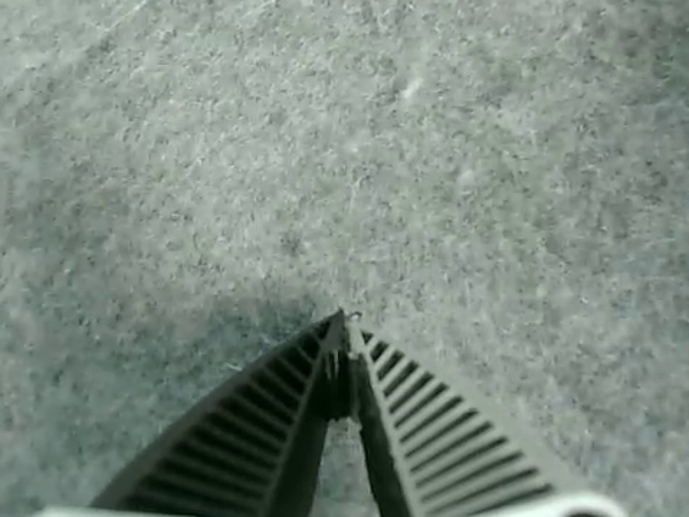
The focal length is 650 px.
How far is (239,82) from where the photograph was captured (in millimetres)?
168

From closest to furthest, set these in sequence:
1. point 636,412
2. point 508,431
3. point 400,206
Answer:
1. point 508,431
2. point 636,412
3. point 400,206

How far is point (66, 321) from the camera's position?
0.564 ft

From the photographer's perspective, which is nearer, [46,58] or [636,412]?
[636,412]

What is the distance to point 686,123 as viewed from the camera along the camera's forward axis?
0.135 metres

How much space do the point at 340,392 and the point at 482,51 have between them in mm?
86

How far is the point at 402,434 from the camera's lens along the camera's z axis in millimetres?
94

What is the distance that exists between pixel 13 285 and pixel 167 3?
3.38 inches

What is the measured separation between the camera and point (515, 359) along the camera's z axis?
0.454 feet

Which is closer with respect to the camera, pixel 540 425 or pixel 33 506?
pixel 540 425

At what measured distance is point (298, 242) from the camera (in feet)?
0.514

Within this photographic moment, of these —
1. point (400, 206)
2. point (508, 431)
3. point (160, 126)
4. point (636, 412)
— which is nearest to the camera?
point (508, 431)

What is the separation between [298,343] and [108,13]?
119 mm

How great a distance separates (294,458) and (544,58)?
0.104 metres

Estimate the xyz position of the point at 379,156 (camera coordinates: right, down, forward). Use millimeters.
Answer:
(8, -24, 154)

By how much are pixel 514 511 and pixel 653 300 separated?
7.4 cm

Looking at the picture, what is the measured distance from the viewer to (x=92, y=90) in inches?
7.11

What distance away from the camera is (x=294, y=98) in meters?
0.163

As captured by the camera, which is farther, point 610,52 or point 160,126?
point 160,126

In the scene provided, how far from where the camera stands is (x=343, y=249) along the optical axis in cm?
15.3

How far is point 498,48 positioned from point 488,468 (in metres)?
0.102

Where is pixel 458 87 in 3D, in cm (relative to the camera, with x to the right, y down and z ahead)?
(2.7, -4.1, 15.1)

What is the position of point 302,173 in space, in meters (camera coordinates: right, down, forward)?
(-0.010, -0.021, 0.159)
